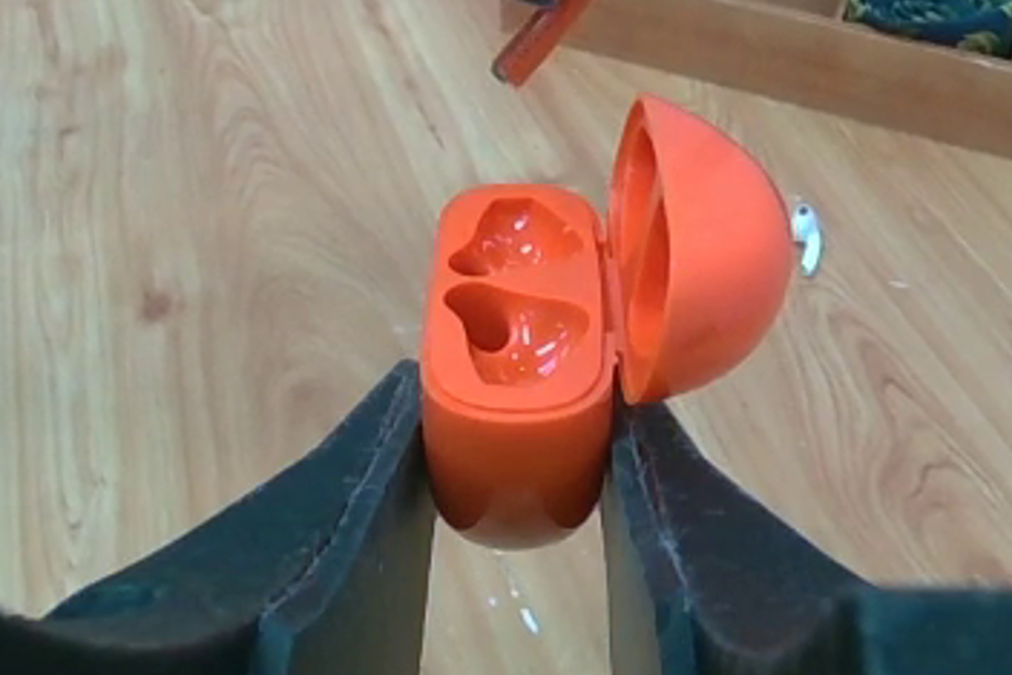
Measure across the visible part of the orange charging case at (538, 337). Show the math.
Physical size ≈ 4.6 cm
Edges: (426, 452), (732, 141)
Size in the image = sqrt((732 - 426)^2 + (452 - 141)^2) = 436 px
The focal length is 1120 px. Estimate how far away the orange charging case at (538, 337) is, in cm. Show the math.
Distance from the camera = focal length * physical size / size in the image = 1120 * 4.6 / 436 = 11.8 cm
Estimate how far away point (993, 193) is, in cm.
51.9
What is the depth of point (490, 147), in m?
0.525
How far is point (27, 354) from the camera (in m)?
0.417
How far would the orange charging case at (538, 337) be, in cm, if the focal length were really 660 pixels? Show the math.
Distance from the camera = focal length * physical size / size in the image = 660 * 4.6 / 436 = 7.0 cm
